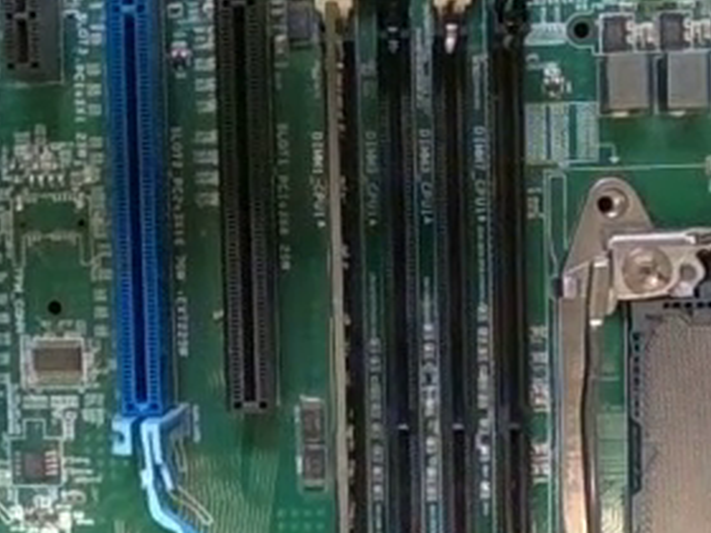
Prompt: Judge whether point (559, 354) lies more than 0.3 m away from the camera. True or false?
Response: false

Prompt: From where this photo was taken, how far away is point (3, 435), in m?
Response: 0.197 m

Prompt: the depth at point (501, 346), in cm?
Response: 19.1 cm

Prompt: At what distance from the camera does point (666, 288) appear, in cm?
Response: 18.7 cm

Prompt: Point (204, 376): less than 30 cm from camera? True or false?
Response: true

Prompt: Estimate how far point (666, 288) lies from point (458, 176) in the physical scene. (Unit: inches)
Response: 1.7 in

